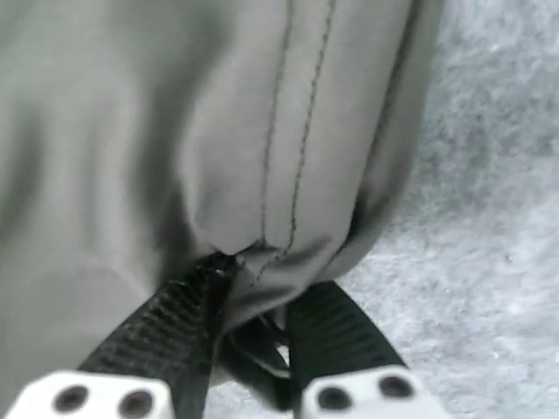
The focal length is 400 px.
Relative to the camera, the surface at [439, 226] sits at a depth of 11.2 cm.
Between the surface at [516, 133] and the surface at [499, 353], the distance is 8.5 cm.
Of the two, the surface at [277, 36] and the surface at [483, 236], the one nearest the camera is the surface at [277, 36].
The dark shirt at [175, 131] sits 10.5 cm from the camera.
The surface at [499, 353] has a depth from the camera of 14.0 cm.
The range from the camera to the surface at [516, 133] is 9.6 cm.
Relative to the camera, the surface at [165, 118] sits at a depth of 10.3 cm.
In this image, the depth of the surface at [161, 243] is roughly 12.2 cm.
